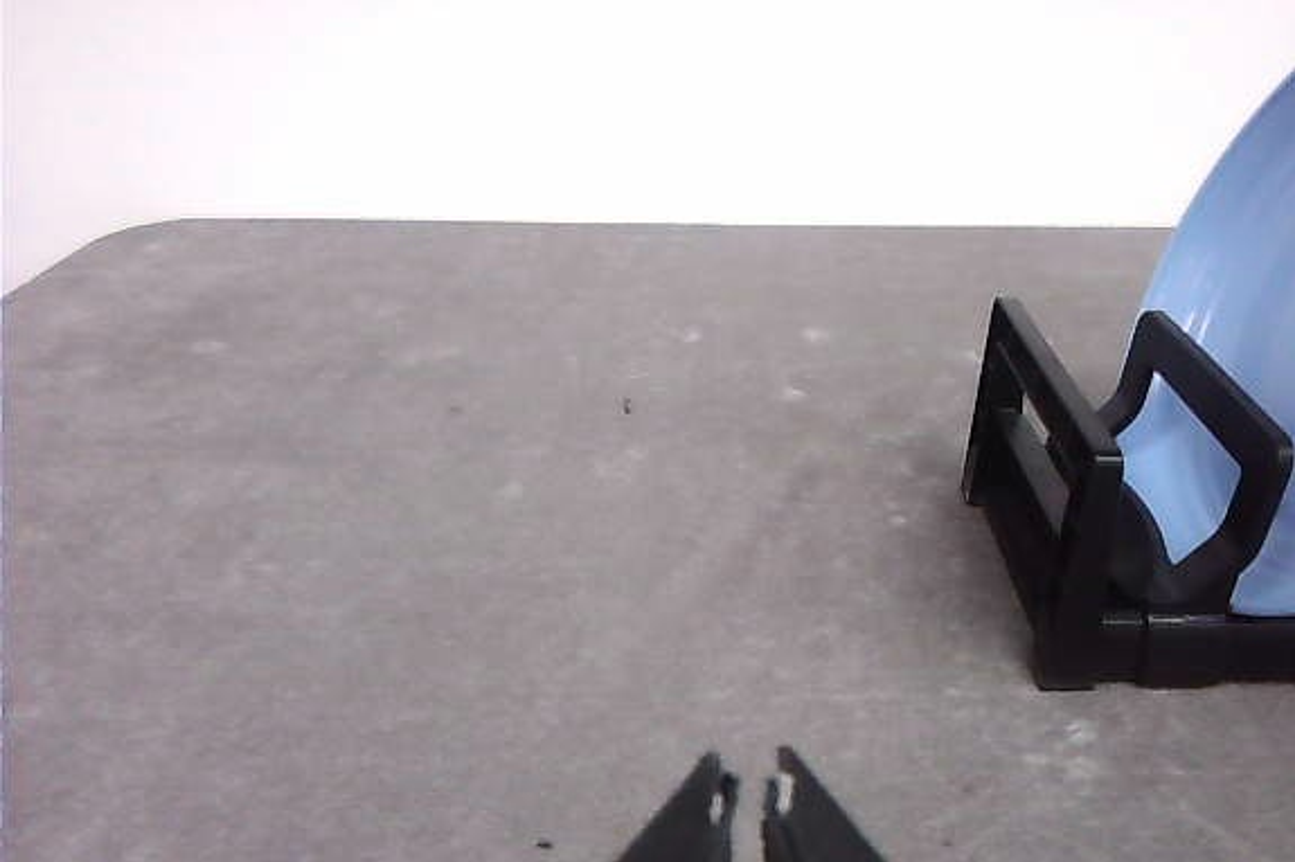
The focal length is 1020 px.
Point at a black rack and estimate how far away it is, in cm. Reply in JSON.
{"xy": [1118, 613], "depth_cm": 30.7}
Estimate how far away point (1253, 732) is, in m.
0.29
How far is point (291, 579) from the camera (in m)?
0.35
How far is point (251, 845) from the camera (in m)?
0.26
